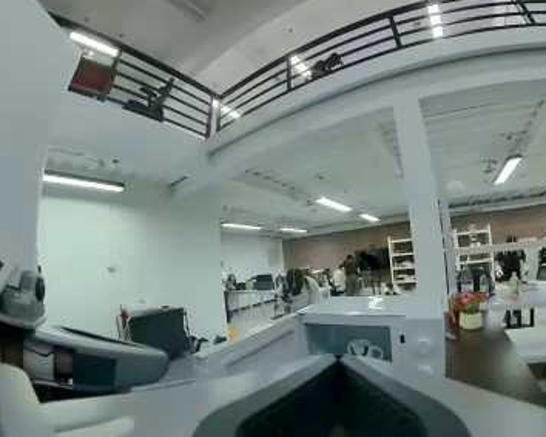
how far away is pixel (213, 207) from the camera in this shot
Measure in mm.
The camera is 4648 mm from pixel (213, 207).
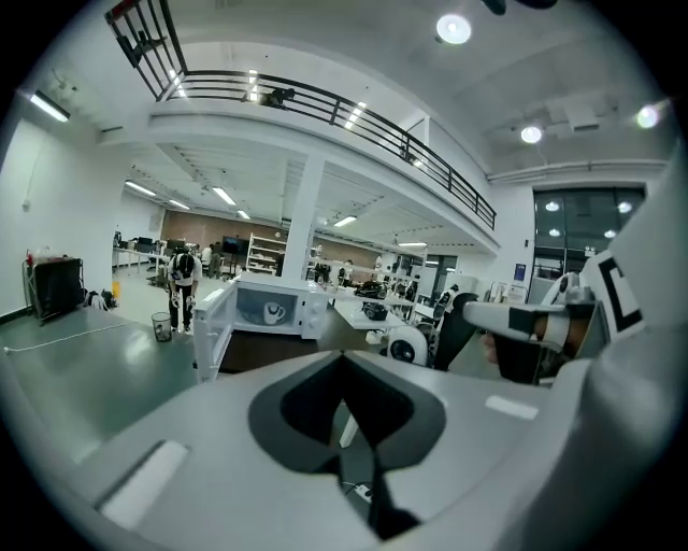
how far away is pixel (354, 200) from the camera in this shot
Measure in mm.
The camera is 3279 mm from pixel (354, 200).
